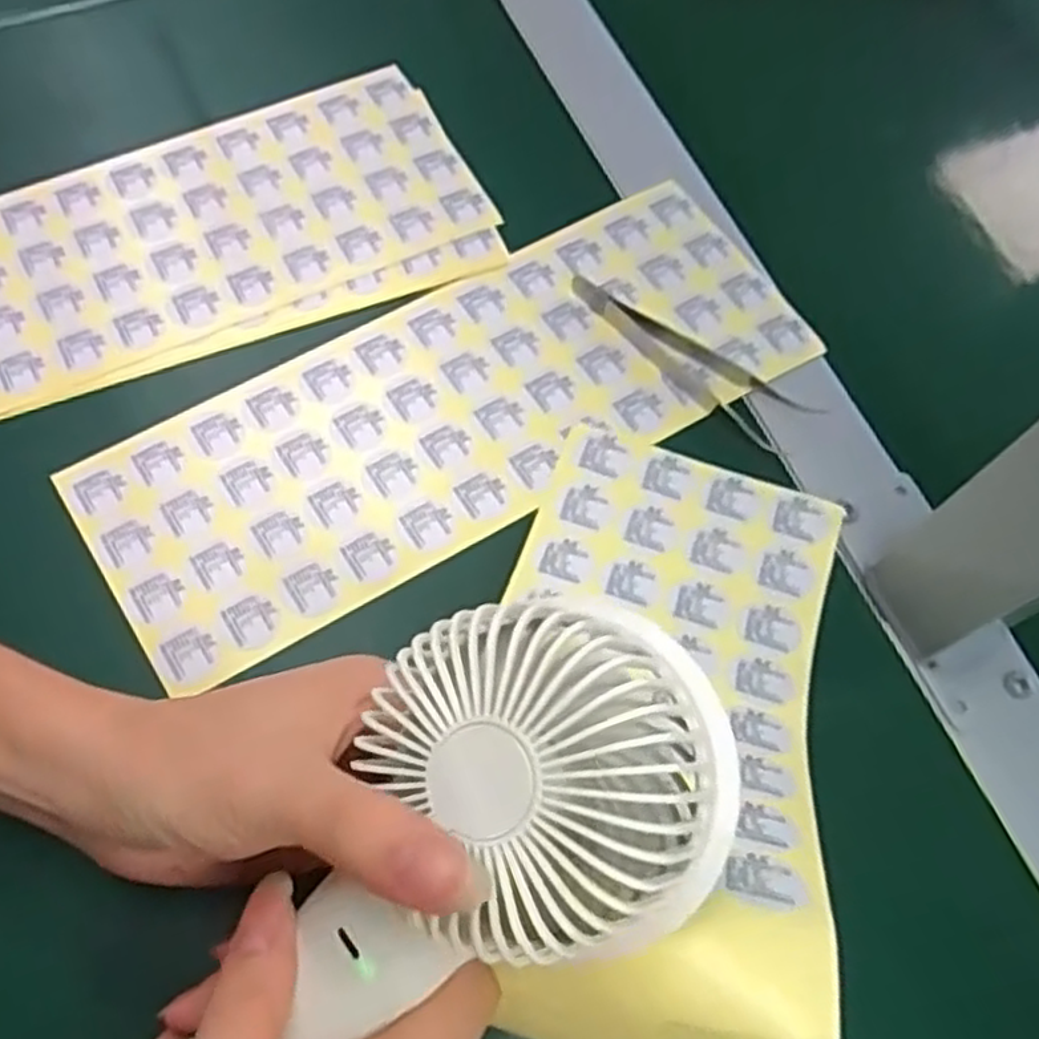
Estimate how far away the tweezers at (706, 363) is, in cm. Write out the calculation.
Edges: (576, 276), (820, 414)
Actual span across the view ~ 11.6 cm
Apparent span = sqrt((820 - 576)**2 + (414 - 276)**2) = 280 px
Focal length ~ 880 px
Distance = focal length * actual span / apparent span = 880 * 11.6 / 280 = 36.5 cm
